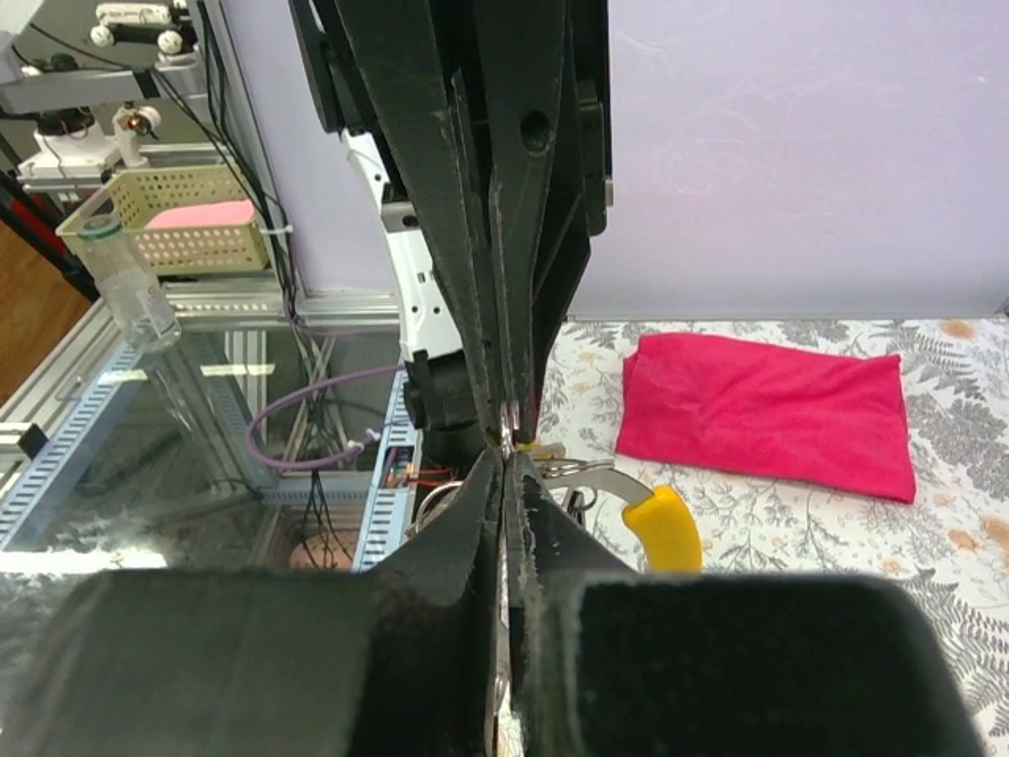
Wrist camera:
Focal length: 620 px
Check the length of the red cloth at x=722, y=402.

11.6 in

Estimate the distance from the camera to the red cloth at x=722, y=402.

26.2 in

